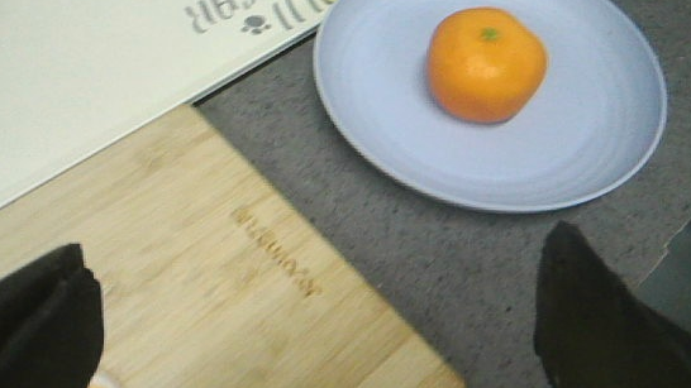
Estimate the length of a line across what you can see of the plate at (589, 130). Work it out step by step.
Physical span ≈ 21.5 cm
Edge pixels: (319, 32), (662, 130)
Span in pixels = √((662 − 319)² + (130 − 32)²) = 357 px
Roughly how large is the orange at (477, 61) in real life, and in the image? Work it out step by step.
Physical span ≈ 7.0 cm
Edge pixels: (437, 26), (525, 103)
Span in pixels = √((525 − 437)² + (103 − 26)²) = 117 px
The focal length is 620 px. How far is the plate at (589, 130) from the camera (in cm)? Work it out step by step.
Distance from the camera = focal length × physical span / span in pixels = 620 × 21.5 / 357 = 37.3 cm
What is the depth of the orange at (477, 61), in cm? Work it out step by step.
Distance from the camera = focal length × physical span / span in pixels = 620 × 7.0 / 117 = 37.1 cm
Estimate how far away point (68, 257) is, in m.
0.09
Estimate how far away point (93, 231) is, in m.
0.35
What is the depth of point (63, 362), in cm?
8.8
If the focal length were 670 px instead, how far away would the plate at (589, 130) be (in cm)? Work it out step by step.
Distance from the camera = focal length × physical span / span in pixels = 670 × 21.5 / 357 = 40.4 cm
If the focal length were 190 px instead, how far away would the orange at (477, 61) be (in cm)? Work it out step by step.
Distance from the camera = focal length × physical span / span in pixels = 190 × 7.0 / 117 = 11.4 cm
